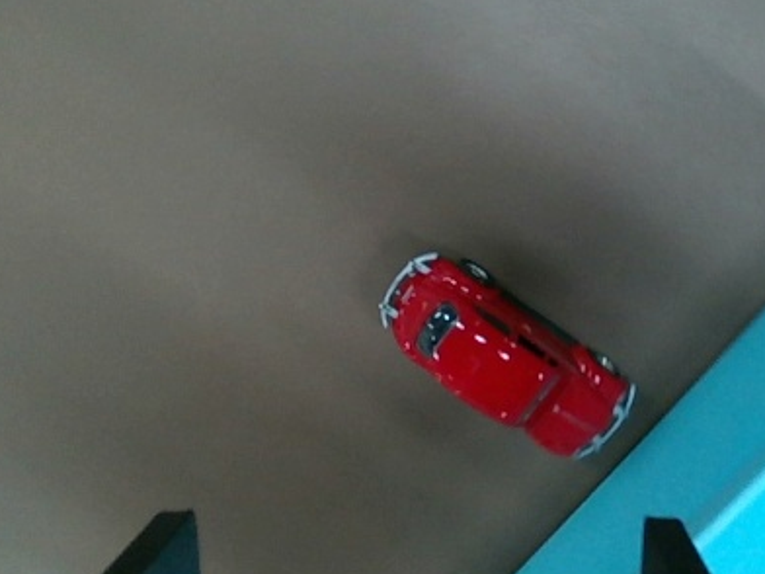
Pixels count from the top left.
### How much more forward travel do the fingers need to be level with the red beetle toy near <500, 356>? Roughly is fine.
13 cm ahead.

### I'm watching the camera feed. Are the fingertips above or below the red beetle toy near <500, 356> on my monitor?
In the 2D image, the fingertips are below the red beetle toy near <500, 356>.

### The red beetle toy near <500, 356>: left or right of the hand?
Right.

